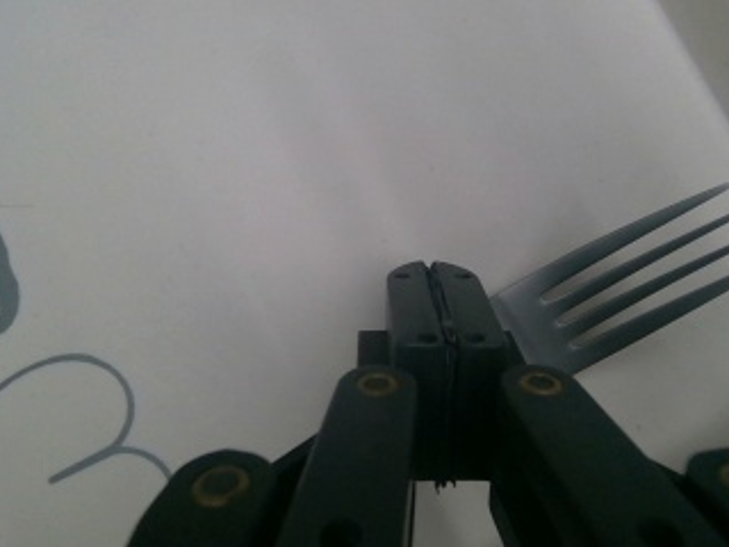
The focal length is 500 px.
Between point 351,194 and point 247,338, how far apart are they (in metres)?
0.041

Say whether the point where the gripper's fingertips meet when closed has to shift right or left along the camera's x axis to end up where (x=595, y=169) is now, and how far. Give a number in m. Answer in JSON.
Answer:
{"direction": "right", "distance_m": 0.042}

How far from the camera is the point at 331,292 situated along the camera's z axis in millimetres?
114

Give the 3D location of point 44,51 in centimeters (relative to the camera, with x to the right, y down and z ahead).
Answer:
(-7.7, -5.4, 12.2)

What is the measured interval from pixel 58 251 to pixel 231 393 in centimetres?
5.2

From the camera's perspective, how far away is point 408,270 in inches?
4.47

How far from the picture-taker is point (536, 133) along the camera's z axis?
0.117m

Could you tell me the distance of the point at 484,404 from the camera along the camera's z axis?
0.075 m

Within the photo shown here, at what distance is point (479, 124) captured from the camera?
0.118 metres

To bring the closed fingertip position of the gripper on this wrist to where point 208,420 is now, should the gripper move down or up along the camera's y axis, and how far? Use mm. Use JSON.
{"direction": "down", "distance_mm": 26}

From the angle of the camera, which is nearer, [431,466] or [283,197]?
[431,466]

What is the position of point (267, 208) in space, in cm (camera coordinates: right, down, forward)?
(-2.2, -1.5, 11.7)

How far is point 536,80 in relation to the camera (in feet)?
0.390

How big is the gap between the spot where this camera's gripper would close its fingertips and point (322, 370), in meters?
0.028

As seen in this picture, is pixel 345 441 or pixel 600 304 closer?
pixel 345 441

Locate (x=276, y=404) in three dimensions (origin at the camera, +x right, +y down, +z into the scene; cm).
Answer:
(-2.0, 2.9, 11.2)

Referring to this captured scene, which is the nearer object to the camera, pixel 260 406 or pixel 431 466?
pixel 431 466

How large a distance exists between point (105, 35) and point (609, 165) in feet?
0.413

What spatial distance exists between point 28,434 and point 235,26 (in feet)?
0.348

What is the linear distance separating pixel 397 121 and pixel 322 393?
0.066 meters

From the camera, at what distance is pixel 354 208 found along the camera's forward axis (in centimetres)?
11.6

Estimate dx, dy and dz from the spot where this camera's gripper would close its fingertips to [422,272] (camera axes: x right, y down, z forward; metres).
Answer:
(0.000, -0.007, 0.001)

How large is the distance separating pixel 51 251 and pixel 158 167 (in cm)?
3.1

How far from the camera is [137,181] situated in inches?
4.66

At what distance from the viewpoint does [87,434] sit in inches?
4.43
